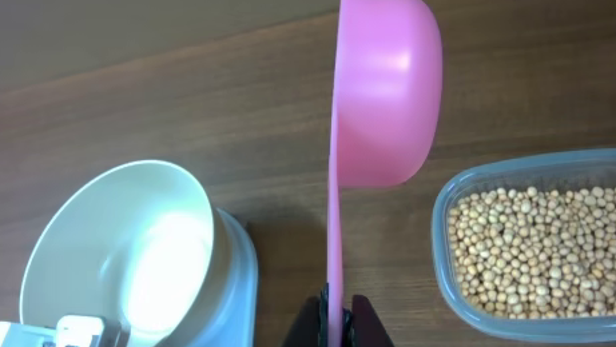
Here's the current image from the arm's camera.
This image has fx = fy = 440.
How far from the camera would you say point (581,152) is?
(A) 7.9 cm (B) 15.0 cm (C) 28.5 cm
C
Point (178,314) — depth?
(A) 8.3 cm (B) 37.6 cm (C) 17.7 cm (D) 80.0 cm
B
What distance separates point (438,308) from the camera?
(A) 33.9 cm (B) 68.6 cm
A
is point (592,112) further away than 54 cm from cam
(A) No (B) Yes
A
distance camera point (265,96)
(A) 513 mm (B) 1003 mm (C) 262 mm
A
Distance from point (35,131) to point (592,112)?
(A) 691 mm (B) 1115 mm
A
